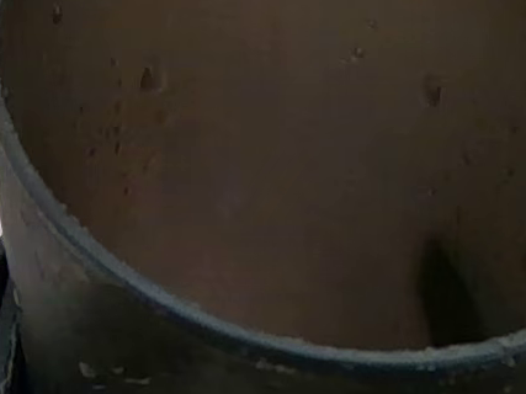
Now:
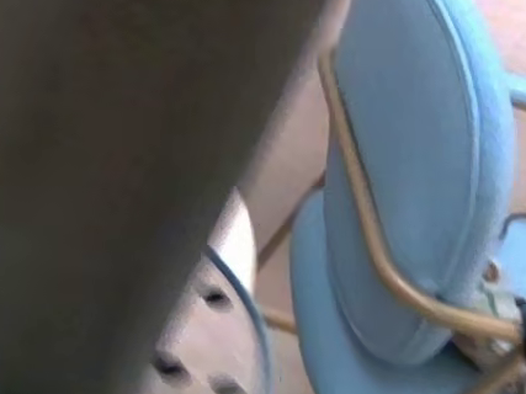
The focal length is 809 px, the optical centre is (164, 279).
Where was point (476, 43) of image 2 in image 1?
out of view
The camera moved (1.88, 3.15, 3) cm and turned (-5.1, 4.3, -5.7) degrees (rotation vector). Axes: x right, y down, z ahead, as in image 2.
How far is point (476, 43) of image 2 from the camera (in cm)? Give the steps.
Same point in image 1: out of view, so can't triangulate
Depth by eye ~ 61.5 cm
